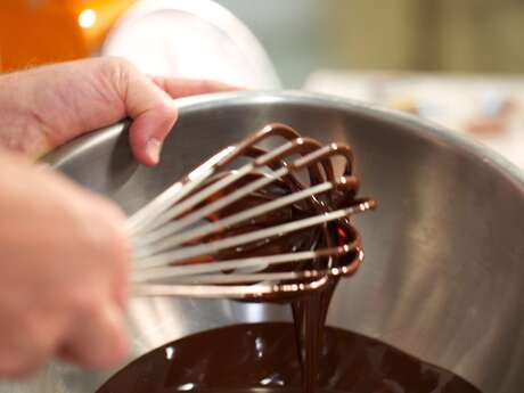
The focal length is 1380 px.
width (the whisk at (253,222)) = 86 millimetres
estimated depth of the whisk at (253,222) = 796 millimetres
